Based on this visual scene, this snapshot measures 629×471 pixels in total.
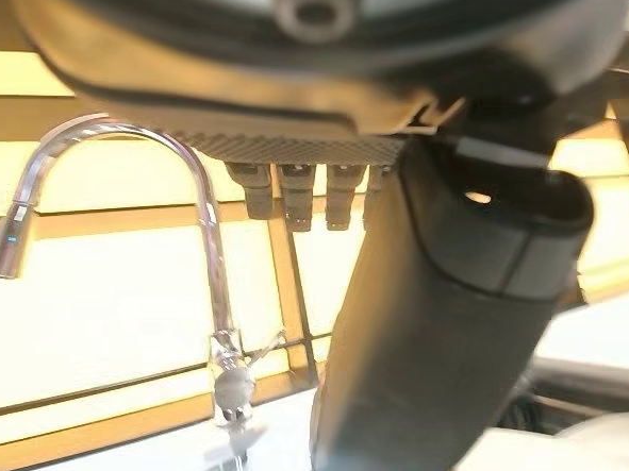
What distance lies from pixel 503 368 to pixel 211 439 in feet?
1.16

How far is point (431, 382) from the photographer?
0.223 feet

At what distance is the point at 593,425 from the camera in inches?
10.92

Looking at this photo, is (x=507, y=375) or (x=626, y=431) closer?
(x=507, y=375)

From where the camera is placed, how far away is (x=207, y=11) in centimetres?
4.7

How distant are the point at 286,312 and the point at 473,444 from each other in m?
0.49

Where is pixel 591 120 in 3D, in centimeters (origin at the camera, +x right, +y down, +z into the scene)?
(5.1, -2.1, 5.9)

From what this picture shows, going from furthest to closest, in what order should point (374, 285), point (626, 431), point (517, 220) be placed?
point (626, 431) > point (374, 285) > point (517, 220)

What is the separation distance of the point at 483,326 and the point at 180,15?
0.07 m

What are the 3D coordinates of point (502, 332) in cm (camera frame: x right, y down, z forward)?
(3.5, 1.8, 5.9)

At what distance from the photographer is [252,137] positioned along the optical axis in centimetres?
6.9

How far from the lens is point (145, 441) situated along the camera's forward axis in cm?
33.0

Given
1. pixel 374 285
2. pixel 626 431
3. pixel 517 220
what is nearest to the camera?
pixel 517 220

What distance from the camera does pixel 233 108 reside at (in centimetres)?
5.9

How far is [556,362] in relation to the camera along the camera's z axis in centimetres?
38.4

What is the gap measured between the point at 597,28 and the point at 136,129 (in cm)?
34.2

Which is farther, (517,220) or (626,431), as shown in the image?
(626,431)

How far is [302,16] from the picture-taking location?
0.153 feet

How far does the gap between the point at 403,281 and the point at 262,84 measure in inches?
1.71

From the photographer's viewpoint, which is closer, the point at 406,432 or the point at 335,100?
the point at 335,100

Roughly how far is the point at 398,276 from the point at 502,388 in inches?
1.28

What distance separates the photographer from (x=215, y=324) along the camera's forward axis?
369 millimetres

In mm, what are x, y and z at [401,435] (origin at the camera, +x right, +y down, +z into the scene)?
(22, 50, 79)
